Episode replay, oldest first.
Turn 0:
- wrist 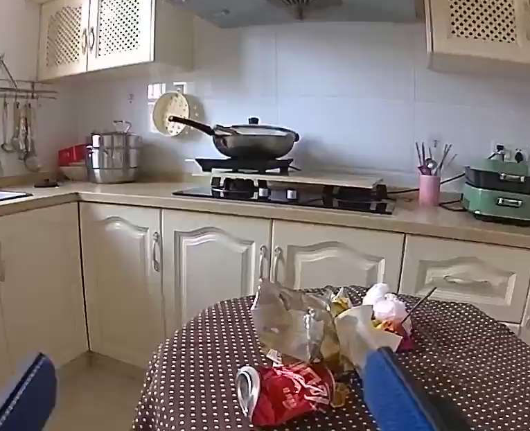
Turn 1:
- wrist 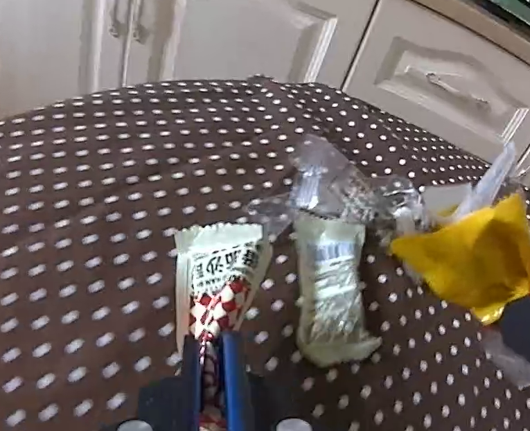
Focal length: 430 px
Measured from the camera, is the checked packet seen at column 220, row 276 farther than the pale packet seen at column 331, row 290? Nope.
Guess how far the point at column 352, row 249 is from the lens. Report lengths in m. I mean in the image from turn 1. 0.20
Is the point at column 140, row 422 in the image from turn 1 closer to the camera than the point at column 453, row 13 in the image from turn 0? Yep.
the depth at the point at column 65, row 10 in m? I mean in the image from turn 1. 0.69
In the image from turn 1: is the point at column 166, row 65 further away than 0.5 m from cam Yep.
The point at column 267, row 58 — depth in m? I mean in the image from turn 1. 0.73
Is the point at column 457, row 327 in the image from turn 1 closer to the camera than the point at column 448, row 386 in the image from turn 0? Yep.
